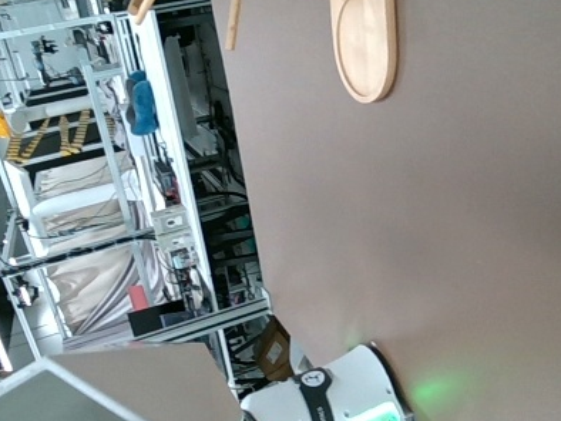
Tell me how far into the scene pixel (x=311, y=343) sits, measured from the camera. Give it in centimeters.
123.0 cm
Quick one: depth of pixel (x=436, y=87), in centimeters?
58.2 cm
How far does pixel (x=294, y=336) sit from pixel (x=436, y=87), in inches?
35.8 in
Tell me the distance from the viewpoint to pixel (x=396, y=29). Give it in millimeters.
628 mm
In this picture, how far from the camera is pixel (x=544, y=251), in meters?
0.489 m
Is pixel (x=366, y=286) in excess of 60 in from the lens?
No
